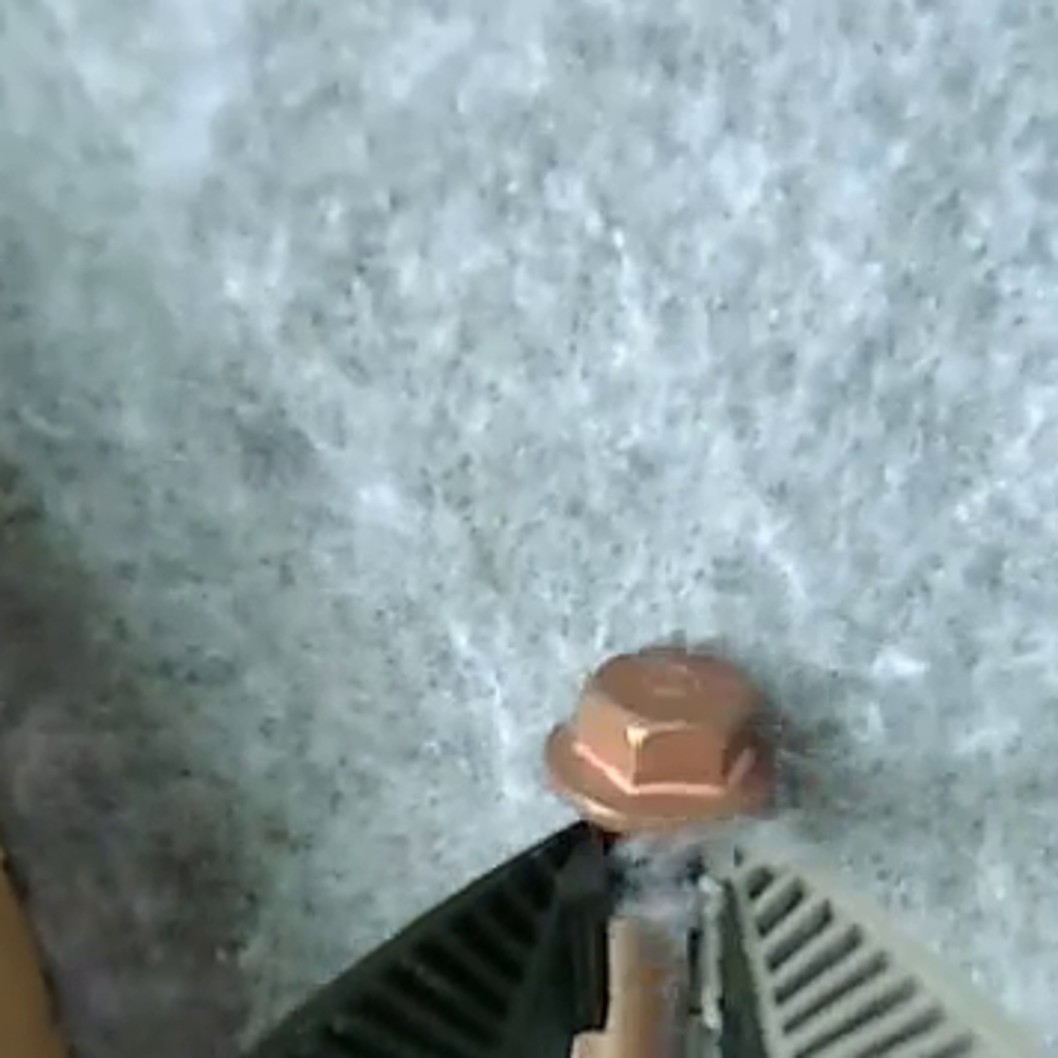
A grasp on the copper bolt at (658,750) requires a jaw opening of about 0.7in.
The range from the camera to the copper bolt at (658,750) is 4.4in.
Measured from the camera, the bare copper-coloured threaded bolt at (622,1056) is 5.1in away.
